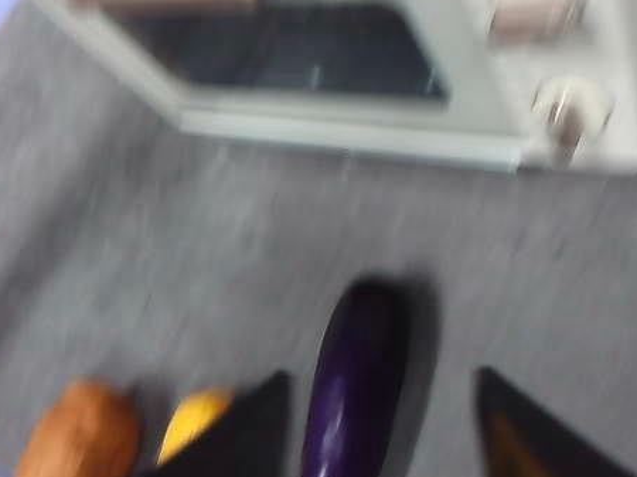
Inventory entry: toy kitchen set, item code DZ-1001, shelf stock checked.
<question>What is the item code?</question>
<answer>The item code is DZ-1001.</answer>
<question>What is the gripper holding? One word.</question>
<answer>Nothing</answer>
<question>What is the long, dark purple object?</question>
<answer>It is an eggplant, probably a toy one.</answer>
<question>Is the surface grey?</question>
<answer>Yes, it is grey.</answer>
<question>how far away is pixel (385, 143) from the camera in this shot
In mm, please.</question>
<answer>Approximately 420 mm.</answer>
